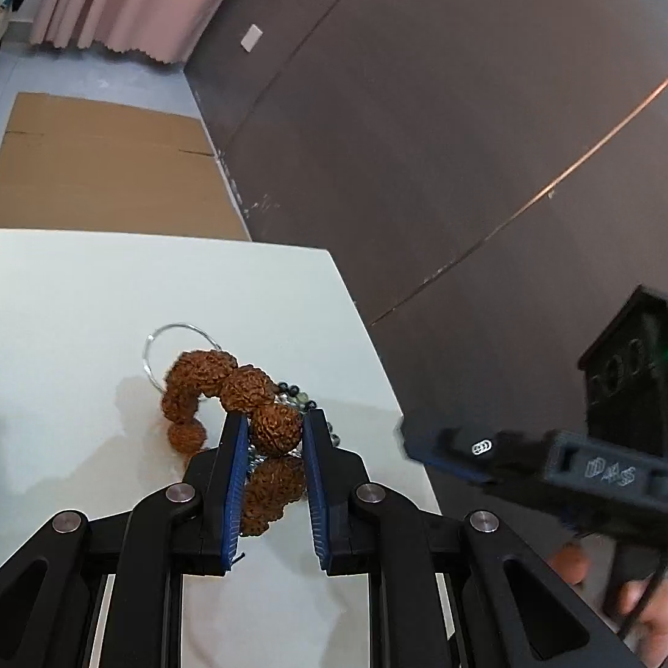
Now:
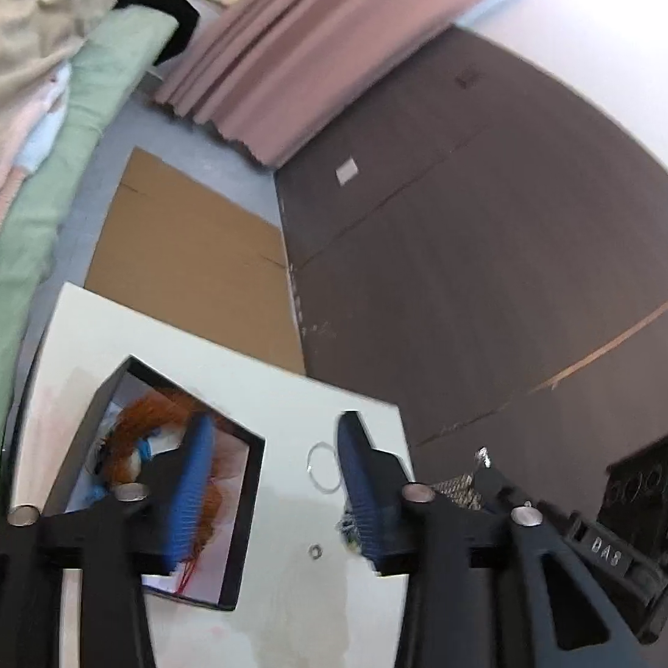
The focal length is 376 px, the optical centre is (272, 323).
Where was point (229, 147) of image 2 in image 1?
[126, 60]
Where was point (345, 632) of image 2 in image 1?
[277, 634]
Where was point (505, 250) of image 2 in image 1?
[444, 55]
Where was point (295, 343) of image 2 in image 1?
[240, 226]
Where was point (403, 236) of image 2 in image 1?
[324, 77]
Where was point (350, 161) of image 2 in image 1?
[253, 27]
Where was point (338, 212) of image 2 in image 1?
[252, 79]
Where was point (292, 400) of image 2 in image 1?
[110, 269]
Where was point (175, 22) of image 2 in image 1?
out of view
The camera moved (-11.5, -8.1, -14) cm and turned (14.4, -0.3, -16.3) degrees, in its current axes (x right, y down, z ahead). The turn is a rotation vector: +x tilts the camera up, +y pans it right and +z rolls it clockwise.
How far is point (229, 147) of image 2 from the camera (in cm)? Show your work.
In image 1: (126, 60)
Lens distortion: too large to triangulate
Depth by eye ≈ 158.7 cm
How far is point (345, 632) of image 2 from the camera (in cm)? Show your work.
In image 1: (277, 634)
Lens distortion: too large to triangulate
Depth by eye ≈ 24.7 cm
